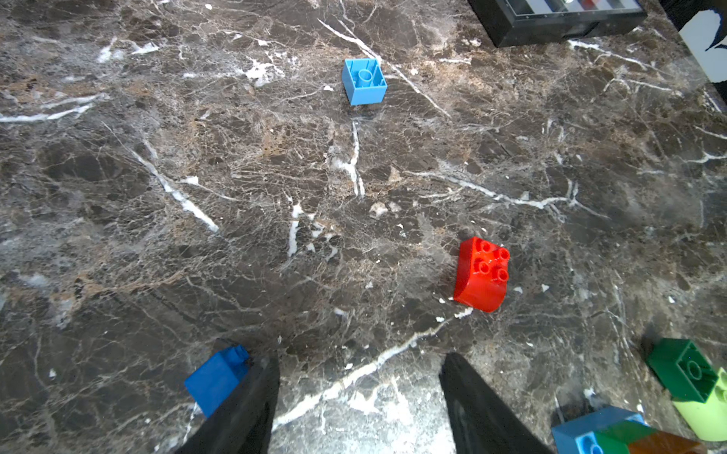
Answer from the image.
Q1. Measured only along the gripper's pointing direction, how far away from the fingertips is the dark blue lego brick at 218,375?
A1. Something like 2.0 centimeters.

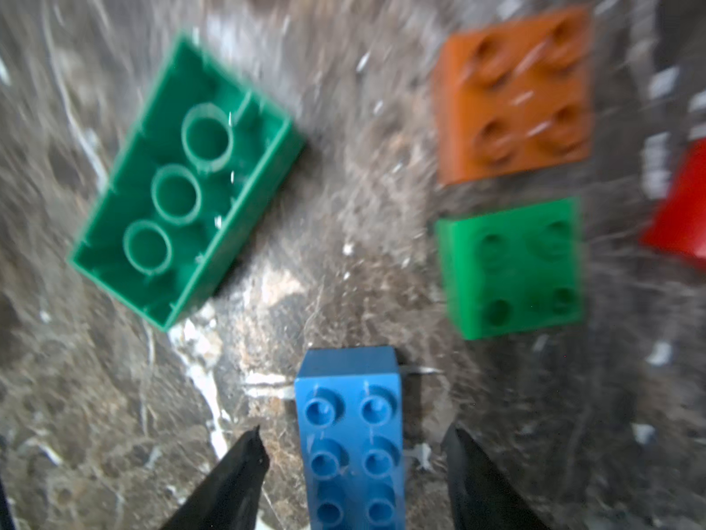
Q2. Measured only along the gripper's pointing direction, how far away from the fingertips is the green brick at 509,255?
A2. Something like 1.2 centimeters.

